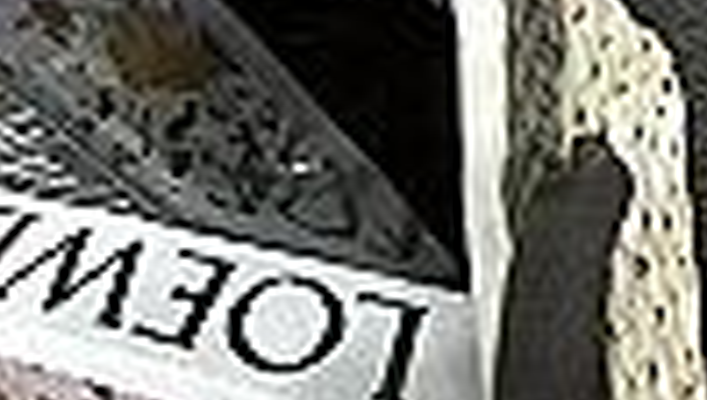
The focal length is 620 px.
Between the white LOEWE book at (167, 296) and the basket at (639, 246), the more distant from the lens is the basket.
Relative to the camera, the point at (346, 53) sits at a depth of 16.7 cm.
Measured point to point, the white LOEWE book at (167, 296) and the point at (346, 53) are 7.8 cm apart.
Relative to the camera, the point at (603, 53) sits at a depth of 17.0 cm.
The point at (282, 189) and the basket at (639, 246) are 10.8 cm apart.
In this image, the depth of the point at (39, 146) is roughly 16.1 cm.
